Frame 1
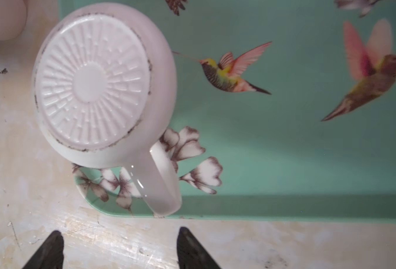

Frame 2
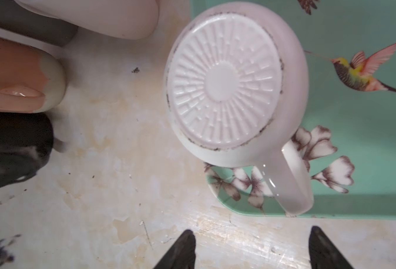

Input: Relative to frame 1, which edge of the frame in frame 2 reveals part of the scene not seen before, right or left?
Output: Left
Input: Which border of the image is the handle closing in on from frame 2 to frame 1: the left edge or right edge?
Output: Left edge
